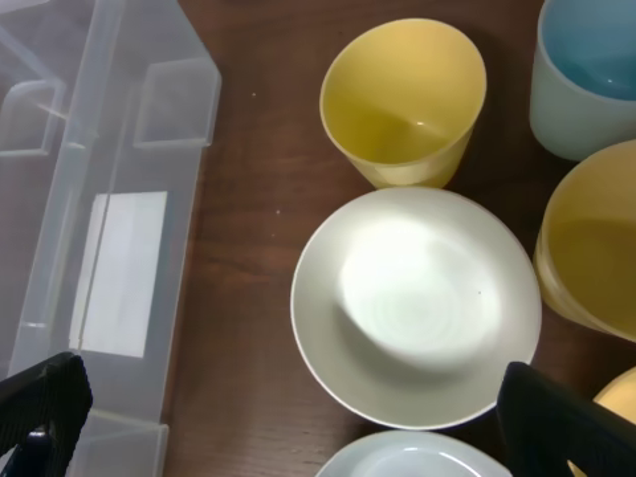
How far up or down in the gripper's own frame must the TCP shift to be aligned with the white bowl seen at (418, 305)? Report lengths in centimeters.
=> Down: 7.0cm
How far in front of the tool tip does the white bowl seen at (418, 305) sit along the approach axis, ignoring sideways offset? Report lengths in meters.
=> Approx. 0.141m
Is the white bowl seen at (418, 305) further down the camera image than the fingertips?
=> No
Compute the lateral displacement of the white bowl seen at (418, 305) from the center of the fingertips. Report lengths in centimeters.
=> Right: 7.5cm
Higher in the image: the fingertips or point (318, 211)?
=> Point (318, 211)
